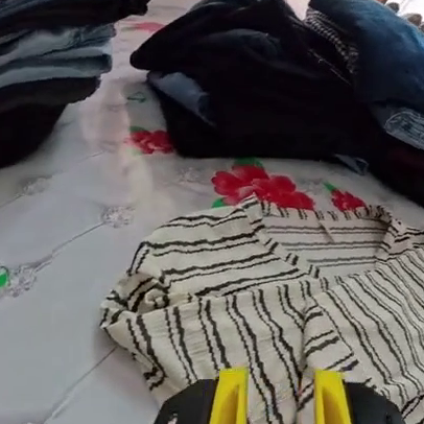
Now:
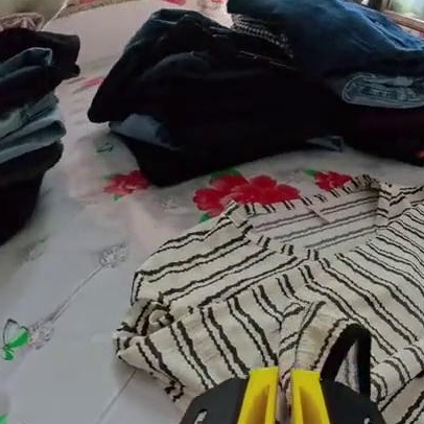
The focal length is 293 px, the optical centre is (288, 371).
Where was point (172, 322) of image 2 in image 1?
[168, 305]
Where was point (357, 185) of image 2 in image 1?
[368, 213]
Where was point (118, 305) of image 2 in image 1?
[111, 270]
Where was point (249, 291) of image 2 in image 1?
[248, 292]
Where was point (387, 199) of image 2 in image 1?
[393, 236]
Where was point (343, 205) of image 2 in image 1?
[351, 229]
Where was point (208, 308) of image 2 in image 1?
[206, 300]
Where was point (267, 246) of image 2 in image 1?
[273, 251]
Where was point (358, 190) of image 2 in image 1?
[368, 218]
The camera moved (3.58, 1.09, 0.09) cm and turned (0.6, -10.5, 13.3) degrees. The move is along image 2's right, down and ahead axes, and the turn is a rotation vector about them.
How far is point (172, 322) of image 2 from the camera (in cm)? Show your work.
Match in image 1: (168, 305)
Lens distortion: too large to triangulate
Estimated depth ≈ 25.2 cm
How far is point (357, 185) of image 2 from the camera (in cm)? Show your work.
Match in image 1: (368, 213)
Lens distortion: too large to triangulate
Estimated depth ≈ 42.9 cm
